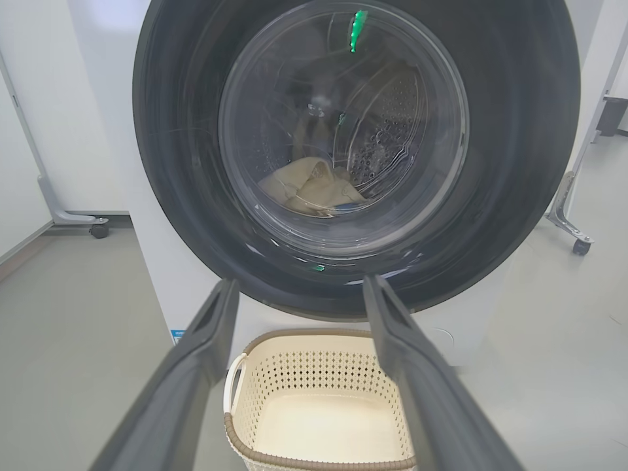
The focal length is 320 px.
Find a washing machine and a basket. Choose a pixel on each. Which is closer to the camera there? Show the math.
Washing machine: pixel (384, 106), depth ≈ 44.6 cm
Basket: pixel (314, 417), depth ≈ 57.5 cm
Comparison: 44.6 < 57.5
Answer: washing machine
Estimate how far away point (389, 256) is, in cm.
48.0
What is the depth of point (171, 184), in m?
0.44
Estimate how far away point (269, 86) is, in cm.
43.0
